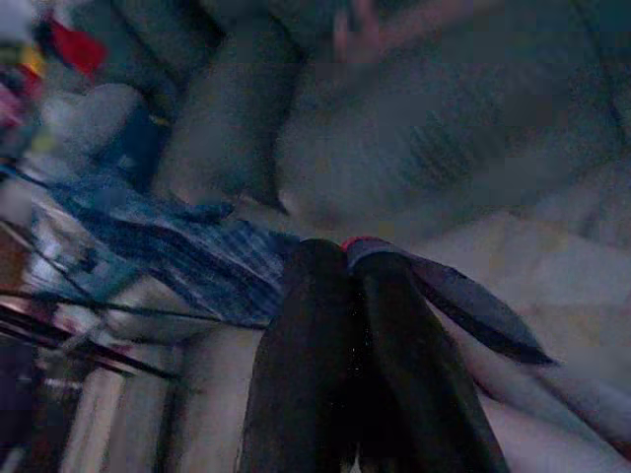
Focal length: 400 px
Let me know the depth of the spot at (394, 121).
Roughly 54.8 centimeters.
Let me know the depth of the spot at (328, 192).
Roughly 63.5 centimeters.
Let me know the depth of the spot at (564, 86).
Roughly 45.3 centimeters.
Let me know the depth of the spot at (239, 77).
Roughly 83.5 centimeters.
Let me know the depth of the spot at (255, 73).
Roughly 84.7 centimeters.
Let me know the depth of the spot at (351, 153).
Roughly 59.6 centimeters.
